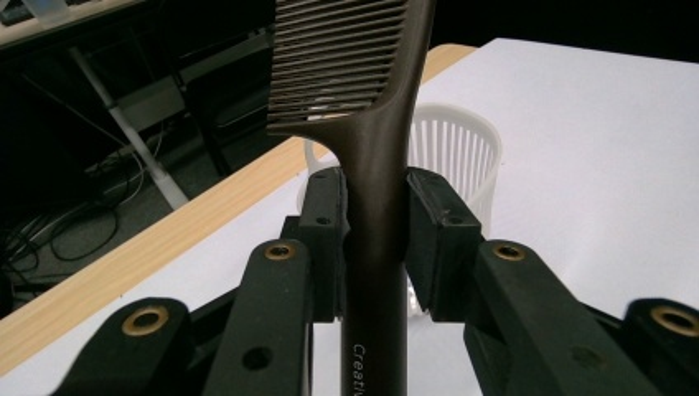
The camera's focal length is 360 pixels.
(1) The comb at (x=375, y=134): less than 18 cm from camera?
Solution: Yep.
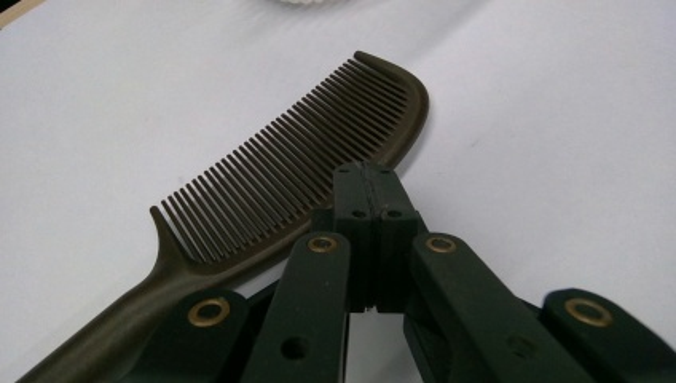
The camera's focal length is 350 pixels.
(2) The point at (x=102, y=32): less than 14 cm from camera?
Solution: Nope.
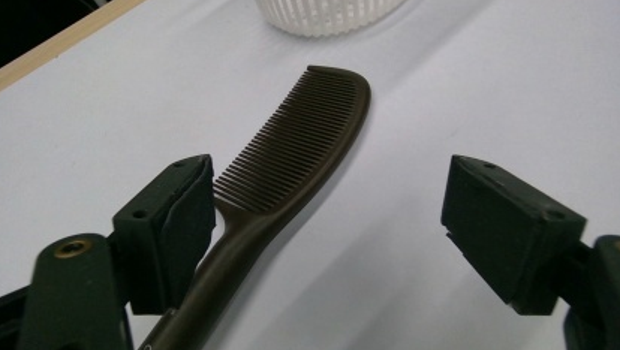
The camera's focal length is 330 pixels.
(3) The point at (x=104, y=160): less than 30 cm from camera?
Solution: Yep.
